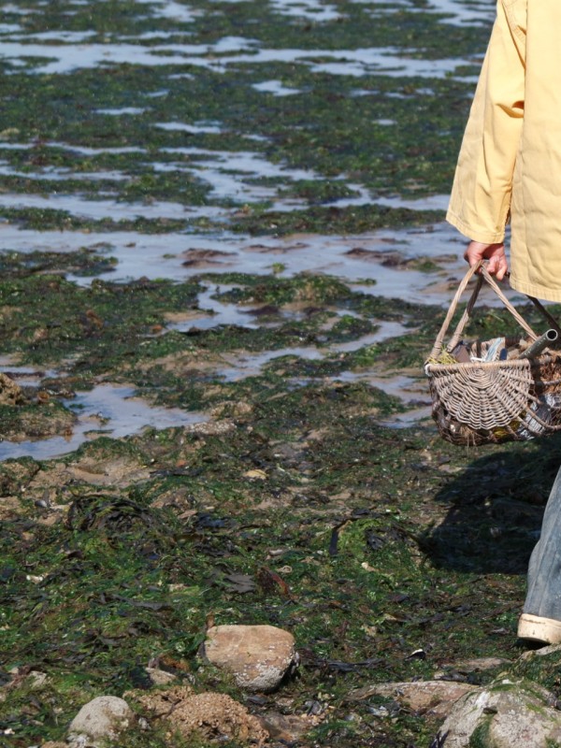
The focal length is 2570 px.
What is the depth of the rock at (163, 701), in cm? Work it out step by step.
Opposite edges: (125, 699), (193, 690)
Real size ≈ 17.7 cm
Size in the image = sqrt((193 - 125)^2 + (699 - 690)^2) = 69 px
Depth = focal length * real size / size in the image = 2570 * 17.7 / 69 = 659.3 cm
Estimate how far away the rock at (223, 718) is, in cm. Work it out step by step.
Opposite edges: (166, 720), (267, 731)
Real size ≈ 25.6 cm
Size in the image = sqrt((267 - 166)^2 + (731 - 720)^2) = 102 px
Depth = focal length * real size / size in the image = 2570 * 25.6 / 102 = 645.0 cm
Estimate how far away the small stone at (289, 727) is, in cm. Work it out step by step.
Opposite edges: (260, 719), (318, 722)
Real size ≈ 15.4 cm
Size in the image = sqrt((318 - 260)^2 + (722 - 719)^2) = 58 px
Depth = focal length * real size / size in the image = 2570 * 15.4 / 58 = 682.4 cm
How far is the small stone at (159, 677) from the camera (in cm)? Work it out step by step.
Opposite edges: (148, 676), (177, 676)
Real size ≈ 7.9 cm
Size in the image = 177 - 148 = 29 px
Depth = focal length * real size / size in the image = 2570 * 7.9 / 29 = 700.1 cm
